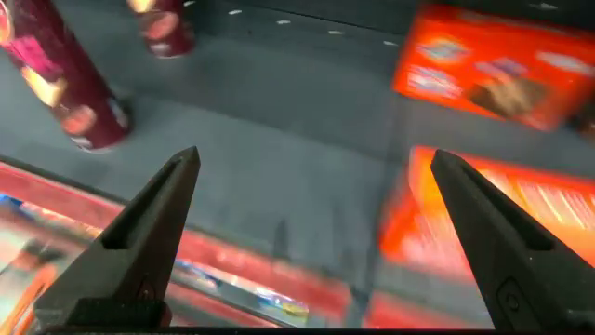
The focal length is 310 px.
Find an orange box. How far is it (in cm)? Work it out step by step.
Location: (496, 66)
Edge pixels: (486, 115), (510, 20)
Apparent size = sqrt((510 - 486)**2 + (115 - 20)**2) = 98 px
True size ~ 11.0 cm
Distance from the camera = focal length * true size / apparent size = 310 * 11.0 / 98 = 34.8 cm
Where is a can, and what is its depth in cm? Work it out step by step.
Location: (165, 32)
Edge pixels: (141, 32), (183, 17)
Apparent size = sqrt((183 - 141)**2 + (32 - 17)**2) = 45 px
True size ~ 6.0 cm
Distance from the camera = focal length * true size / apparent size = 310 * 6.0 / 45 = 41.3 cm
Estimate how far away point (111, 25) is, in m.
0.47
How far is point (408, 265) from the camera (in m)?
0.27
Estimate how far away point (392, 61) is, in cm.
43.2
